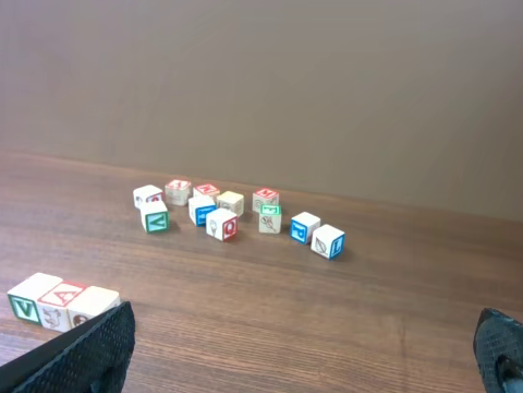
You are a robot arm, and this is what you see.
- What is the separation between the fingertips and the bird-marked cube @ (26,293)? Tell me briefly.
- The bird-marked cube @ (26,293) is 0.334 metres away.
